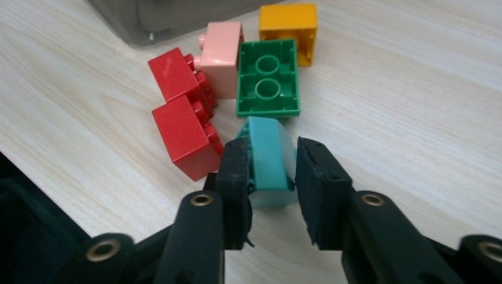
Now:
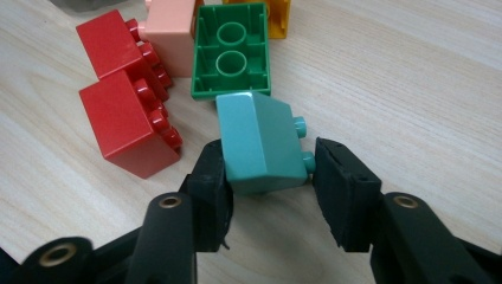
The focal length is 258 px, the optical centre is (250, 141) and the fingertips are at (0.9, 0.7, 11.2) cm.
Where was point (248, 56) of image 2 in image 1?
[280, 82]
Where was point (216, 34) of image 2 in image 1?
[254, 65]
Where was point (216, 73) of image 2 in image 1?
[254, 96]
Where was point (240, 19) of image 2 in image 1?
[274, 52]
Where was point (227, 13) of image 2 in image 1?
[264, 48]
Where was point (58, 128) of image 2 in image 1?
[126, 139]
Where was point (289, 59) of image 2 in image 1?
[314, 84]
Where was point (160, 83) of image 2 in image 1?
[209, 104]
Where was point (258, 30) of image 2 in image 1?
[288, 60]
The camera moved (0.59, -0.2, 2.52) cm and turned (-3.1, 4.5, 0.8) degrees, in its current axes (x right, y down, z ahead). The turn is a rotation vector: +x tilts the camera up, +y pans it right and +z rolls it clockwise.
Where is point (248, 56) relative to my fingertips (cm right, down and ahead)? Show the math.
Match in image 1: (280, 82)
Lens distortion: small
With the camera's turn undone = (280, 82) rotated by (3.1, -4.5, -0.8) degrees = (259, 67)
Parallax in x = 259 − 248 = 11 px
Pixels from centre = 259 − 250 = 9 px
Depth = (focal length × move right − pixels from centre × move ahead) ÷ parallax = (258 × 0.59 − 9 × 2.52) ÷ 11 = (152.22 − 22.68) ÷ 11 = 129.54 ÷ 11 = 11.8 cm
Right of the camera = (x − centre x) × depth ÷ focal length = (248 − 250) × 11.8 ÷ 258 = -0.1 cm
Down from the camera = (y − centre y) × depth ÷ focal length = (56 − 141) × 11.8 ÷ 258 = -3.9 cm
From the fingertips = (right, down, depth) − fingertips = (-0.1, -3.9, 11.8) − (0.9, 0.7, 11.2) = (-1.0, -4.6, 0.6) cm
Between the fingers? no
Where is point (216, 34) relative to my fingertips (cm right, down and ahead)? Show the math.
Match in image 1: (254, 65)
Lens distortion: small
With the camera's turn undone = (254, 65) rotated by (3.1, -4.5, -0.8) degrees = (232, 49)
Parallax in x = 232 − 216 = 16 px
Pixels from centre = 232 − 250 = -18 px
Depth = (focal length × move right − pixels from centre × move ahead) ÷ parallax = (258 × 0.59 − (-18) × 2.52) ÷ 16 = (152.22 − (-45.36)) ÷ 16 = 197.58 ÷ 16 = 12.3 cm
Right of the camera = (x − centre x) × depth ÷ focal length = (216 − 250) × 12.3 ÷ 258 = -1.6 cm
Down from the camera = (y − centre y) × depth ÷ focal length = (34 − 141) × 12.3 ÷ 258 = -5.1 cm
From the fingertips = (right, down, depth) − fingertips = (-1.6, -5.1, 12.3) − (0.9, 0.7, 11.2) = (-2.5, -5.8, 1.1) cm
Between the fingers? no
